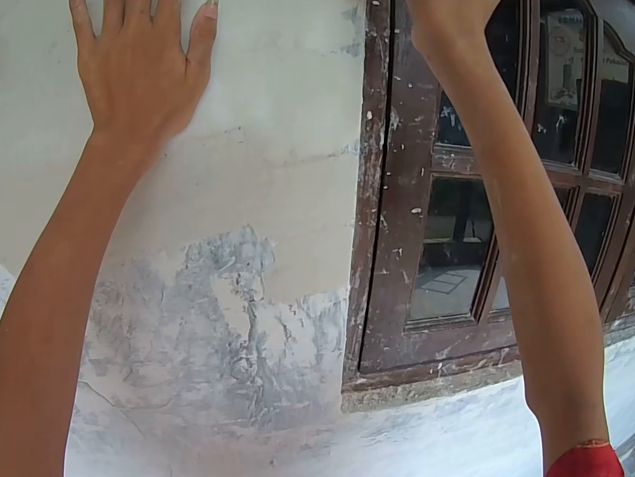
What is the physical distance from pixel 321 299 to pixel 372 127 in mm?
174

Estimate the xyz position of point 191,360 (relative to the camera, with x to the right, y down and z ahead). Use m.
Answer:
(-0.133, 0.126, 0.354)

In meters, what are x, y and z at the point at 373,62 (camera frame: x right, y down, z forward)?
(0.052, -0.162, 0.306)

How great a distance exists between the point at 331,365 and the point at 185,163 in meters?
0.27

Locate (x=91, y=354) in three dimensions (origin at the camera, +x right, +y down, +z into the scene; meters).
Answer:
(-0.244, 0.119, 0.326)

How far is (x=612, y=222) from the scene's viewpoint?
1.550 ft

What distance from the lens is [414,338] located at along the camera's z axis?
1.482 ft

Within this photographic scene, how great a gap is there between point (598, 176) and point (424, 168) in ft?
1.02

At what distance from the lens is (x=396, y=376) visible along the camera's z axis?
18.56 inches

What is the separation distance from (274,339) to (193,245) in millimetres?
131

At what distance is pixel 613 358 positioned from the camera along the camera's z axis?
580 mm

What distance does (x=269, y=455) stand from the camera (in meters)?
0.45

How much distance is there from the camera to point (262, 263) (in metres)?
0.33

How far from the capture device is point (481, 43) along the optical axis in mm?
178

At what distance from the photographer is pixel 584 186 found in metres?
0.42

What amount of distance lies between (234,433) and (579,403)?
0.40m

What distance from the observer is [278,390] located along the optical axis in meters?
0.39
